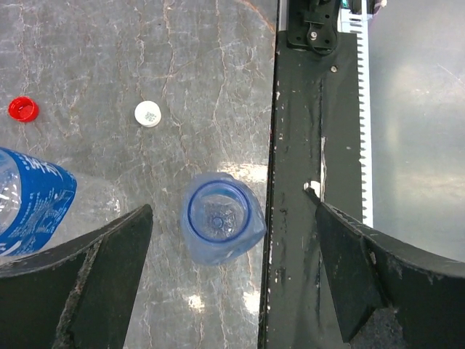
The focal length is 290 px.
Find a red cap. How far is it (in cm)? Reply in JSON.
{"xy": [23, 109], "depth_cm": 34.8}
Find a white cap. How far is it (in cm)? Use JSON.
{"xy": [147, 113], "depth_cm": 35.1}
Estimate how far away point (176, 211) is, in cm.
34.0
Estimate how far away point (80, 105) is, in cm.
35.7
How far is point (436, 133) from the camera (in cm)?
38.0
